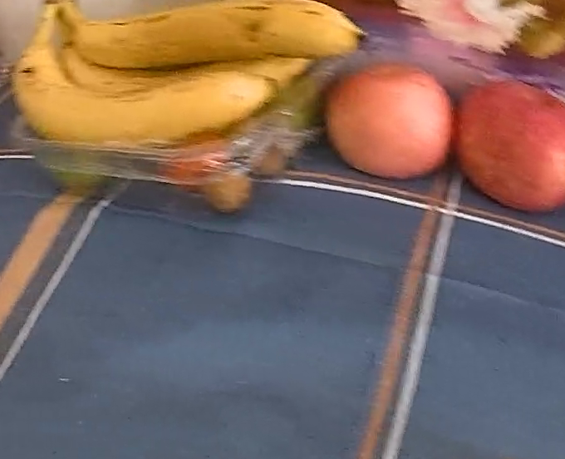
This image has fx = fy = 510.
Which lies at the greater depth: the bananas at (x=167, y=62) or the blue checked tablecloth at (x=208, y=395)?
Answer:
bananas
is the camera less than 18 centimetres away from the spot at (x=243, y=293)
Answer yes or no.
Answer:
No
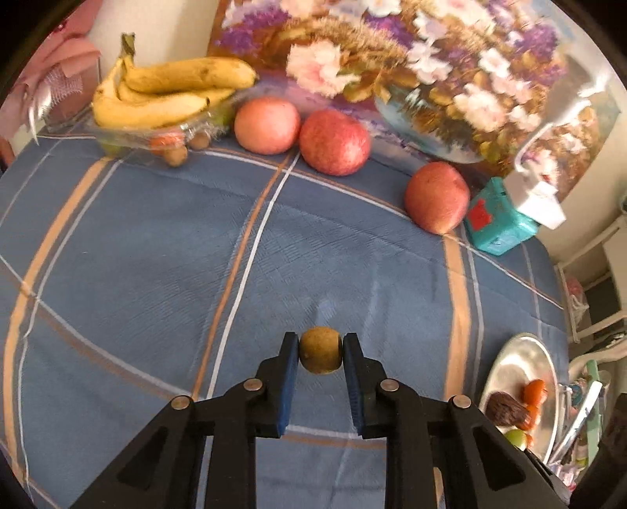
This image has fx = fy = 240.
Which lies at the greater depth: the small round yellow-brown fruit at (x=319, y=351) or the teal box at (x=497, y=219)?
Answer:
teal box
is the camera less than 42 centimetres away from the spot at (x=361, y=286)
Answer yes or no.
Answer:
Yes
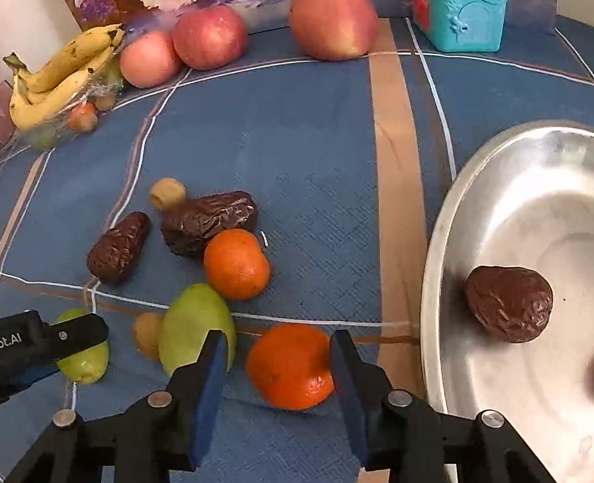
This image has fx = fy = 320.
Which lies at the greater depth: the shiny round metal tray at (x=511, y=158) or the teal plastic box at (x=457, y=9)?
Answer:
teal plastic box
is the camera less than 7 centimetres away from the spot at (x=231, y=285)
Answer yes or no.
Answer:
No
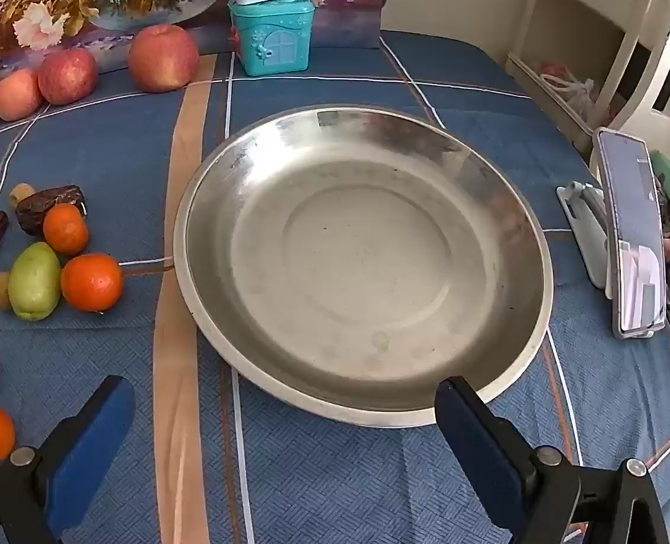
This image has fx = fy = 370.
Which lies at the greater depth: the stand at (x=592, y=242) or the spot at (x=448, y=61)?
Answer:
spot at (x=448, y=61)
is the camera less than 10 centimetres away from the spot at (x=467, y=226)
Answer yes or no.
Answer:
No
